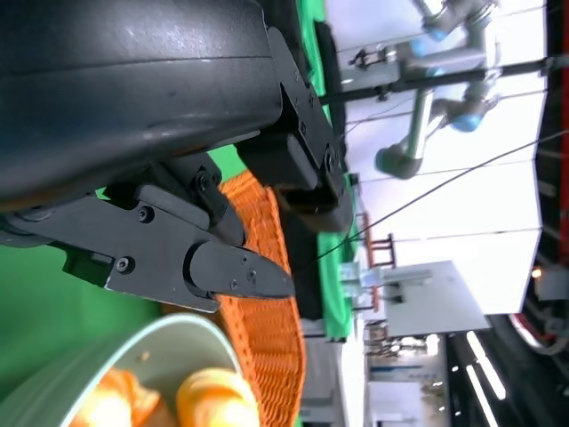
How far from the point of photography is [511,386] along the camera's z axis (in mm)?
4594

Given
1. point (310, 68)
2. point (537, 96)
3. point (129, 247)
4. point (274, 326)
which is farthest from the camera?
point (537, 96)

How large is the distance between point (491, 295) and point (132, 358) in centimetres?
237.4

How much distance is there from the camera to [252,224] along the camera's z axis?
44.0 cm

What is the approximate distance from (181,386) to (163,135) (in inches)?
8.17

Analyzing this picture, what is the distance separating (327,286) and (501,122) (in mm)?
1481

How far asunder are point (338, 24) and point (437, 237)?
50.63 inches

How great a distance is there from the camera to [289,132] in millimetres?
110

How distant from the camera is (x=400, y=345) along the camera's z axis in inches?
196.91

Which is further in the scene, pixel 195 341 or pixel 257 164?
pixel 195 341

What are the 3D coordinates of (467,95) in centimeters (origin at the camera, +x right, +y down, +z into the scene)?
(80.0, -53.6, 155.8)

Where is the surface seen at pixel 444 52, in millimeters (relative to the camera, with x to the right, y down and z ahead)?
(687, -720, 1528)

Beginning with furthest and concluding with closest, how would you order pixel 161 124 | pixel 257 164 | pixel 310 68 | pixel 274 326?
pixel 310 68
pixel 274 326
pixel 257 164
pixel 161 124

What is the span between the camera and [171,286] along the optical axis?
9.3cm

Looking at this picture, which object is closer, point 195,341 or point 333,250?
point 195,341

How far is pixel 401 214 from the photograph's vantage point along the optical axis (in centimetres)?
206.0

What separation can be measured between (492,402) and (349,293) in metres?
5.260

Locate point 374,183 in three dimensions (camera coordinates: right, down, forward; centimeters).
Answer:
(50.3, -18.2, 207.5)

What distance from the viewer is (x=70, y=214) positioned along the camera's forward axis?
0.071m

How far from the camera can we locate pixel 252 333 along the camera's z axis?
0.455m

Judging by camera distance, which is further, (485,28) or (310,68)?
(485,28)

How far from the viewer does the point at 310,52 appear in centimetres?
92.2

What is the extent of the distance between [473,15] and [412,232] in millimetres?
1129
